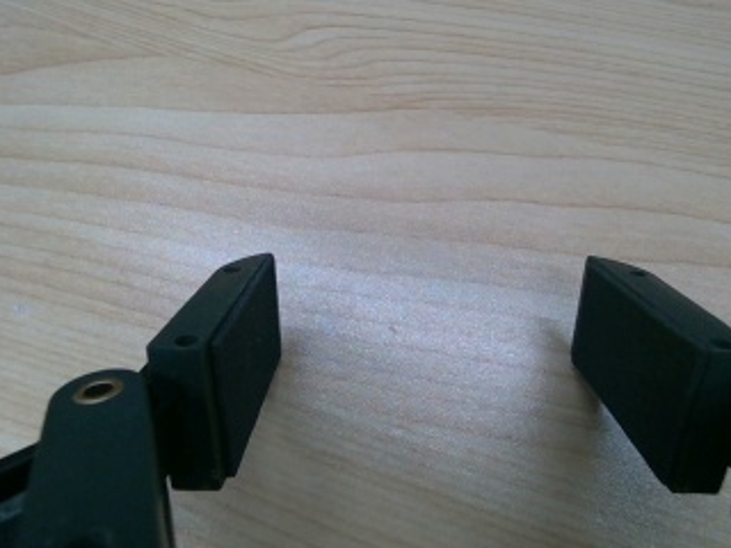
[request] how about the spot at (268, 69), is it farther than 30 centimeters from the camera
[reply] no
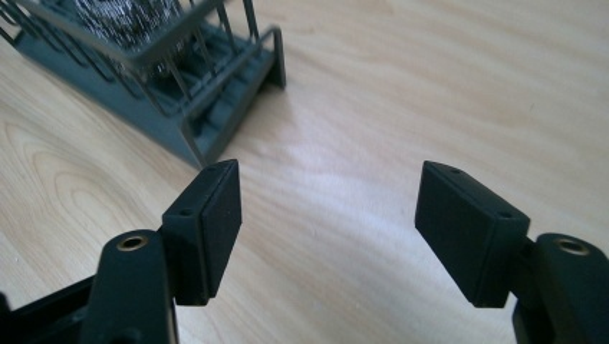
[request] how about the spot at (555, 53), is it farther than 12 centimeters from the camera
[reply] yes
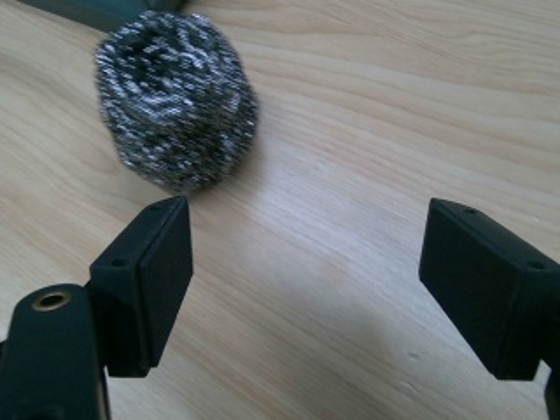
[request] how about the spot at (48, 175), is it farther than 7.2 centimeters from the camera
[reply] yes
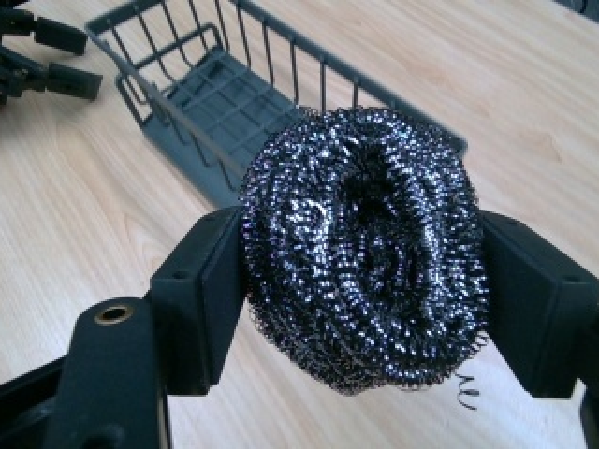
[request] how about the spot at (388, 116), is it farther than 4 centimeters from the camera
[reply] yes
